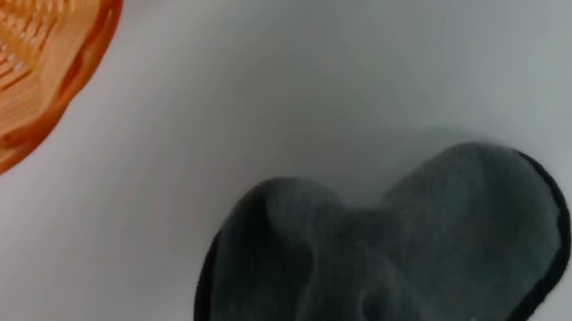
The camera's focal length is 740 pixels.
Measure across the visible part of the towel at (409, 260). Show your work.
Real size ~ 15.9 cm
Opposite edges: (205, 260), (567, 260)
Apparent size = 567 - 205 = 362 px
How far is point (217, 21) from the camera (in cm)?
34.9
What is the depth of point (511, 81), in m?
0.347
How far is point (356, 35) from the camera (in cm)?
34.9
